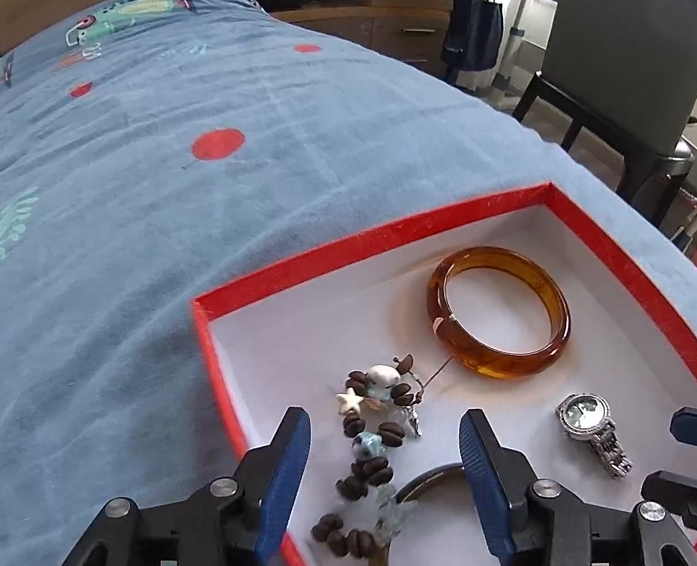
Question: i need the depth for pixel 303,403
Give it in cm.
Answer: 14.6 centimeters

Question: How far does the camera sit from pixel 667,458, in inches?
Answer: 4.7 inches

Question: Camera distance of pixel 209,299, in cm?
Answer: 13.9 centimeters

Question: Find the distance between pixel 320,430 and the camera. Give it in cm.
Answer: 13.9 centimeters

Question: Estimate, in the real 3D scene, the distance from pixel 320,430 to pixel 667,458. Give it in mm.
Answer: 177 millimeters

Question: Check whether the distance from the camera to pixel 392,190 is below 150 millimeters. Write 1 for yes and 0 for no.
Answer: 0

